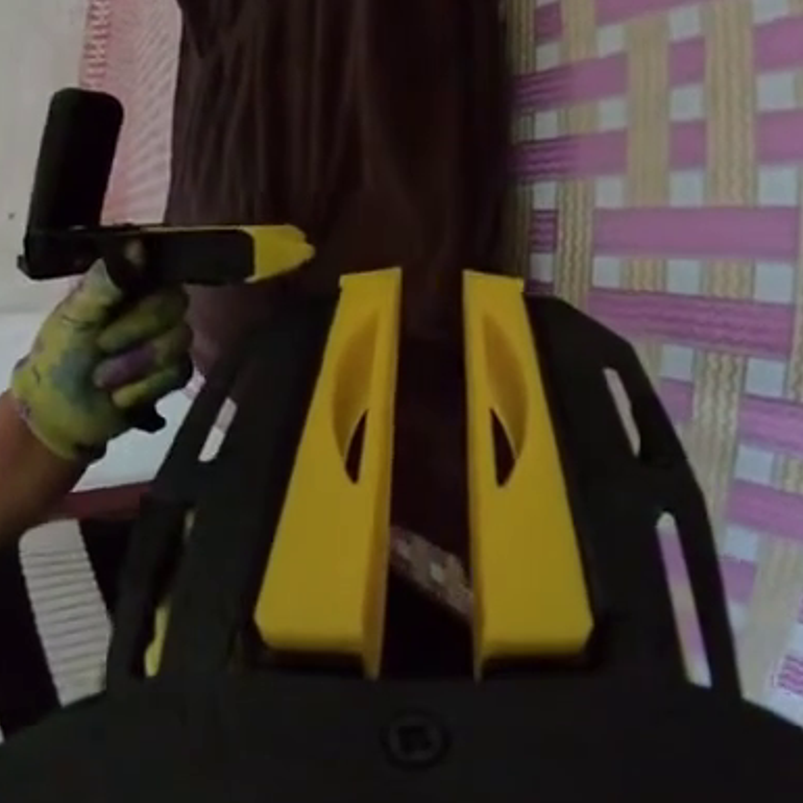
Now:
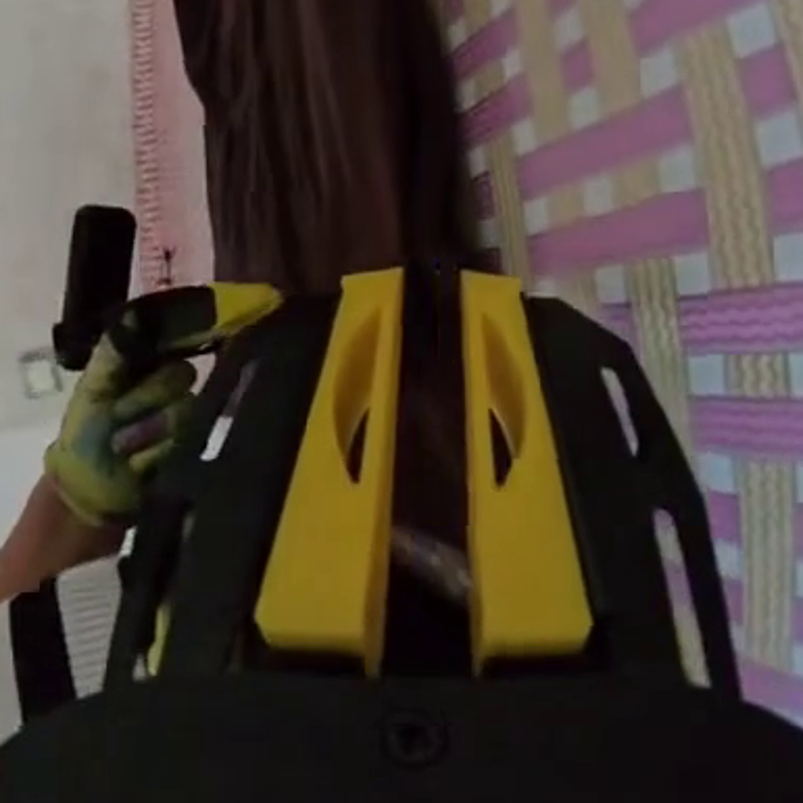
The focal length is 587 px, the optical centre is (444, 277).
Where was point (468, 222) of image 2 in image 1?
[518, 249]
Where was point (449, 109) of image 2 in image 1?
[519, 129]
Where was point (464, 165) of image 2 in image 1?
[526, 192]
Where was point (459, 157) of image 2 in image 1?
[522, 182]
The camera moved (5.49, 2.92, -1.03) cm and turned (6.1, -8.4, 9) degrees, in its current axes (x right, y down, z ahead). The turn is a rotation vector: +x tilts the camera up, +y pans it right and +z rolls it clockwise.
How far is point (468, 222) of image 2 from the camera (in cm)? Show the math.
Same point in image 1: (518, 249)
Lens distortion: small
Without the rotation = (518, 249) rotated by (-6.1, 8.4, -9) degrees = (607, 293)
Parallax in x = 607 - 468 = 139 px
Pixels from centre = 607 - 444 = 163 px
Depth = (focal length × move right - pixels from centre × move ahead) / parallax = (587 × 5.49 - 163 × (-1.03)) / 139 = (3222.63 - (-167.89)) / 139 = 3390.52 / 139 = 24.4 cm
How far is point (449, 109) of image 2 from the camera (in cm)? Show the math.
Same point in image 1: (519, 129)
Lens distortion: small
Without the rotation = (519, 129) rotated by (-6.1, 8.4, -9) degrees = (586, 174)
Parallax in x = 586 - 449 = 137 px
Pixels from centre = 586 - 444 = 142 px
Depth = (focal length × move right - pixels from centre × move ahead) / parallax = (587 × 5.49 - 142 × (-1.03)) / 137 = (3222.63 - (-146.26)) / 137 = 3368.89 / 137 = 24.6 cm
